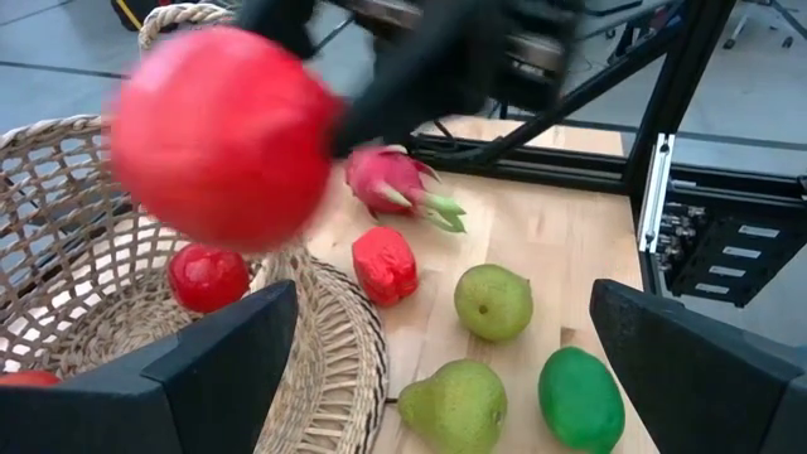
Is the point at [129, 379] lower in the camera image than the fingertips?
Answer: yes
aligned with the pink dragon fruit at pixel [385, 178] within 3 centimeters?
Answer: no
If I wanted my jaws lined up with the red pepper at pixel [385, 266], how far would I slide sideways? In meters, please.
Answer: left by 0.03 meters
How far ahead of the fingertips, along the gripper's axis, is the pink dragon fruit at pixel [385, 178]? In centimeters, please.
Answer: roughly 43 centimeters
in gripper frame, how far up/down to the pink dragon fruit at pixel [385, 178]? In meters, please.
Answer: down by 0.06 meters
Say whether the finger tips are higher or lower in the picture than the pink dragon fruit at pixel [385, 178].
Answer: lower
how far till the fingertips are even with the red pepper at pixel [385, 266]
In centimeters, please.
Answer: roughly 31 centimeters
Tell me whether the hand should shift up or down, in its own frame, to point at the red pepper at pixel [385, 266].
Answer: down
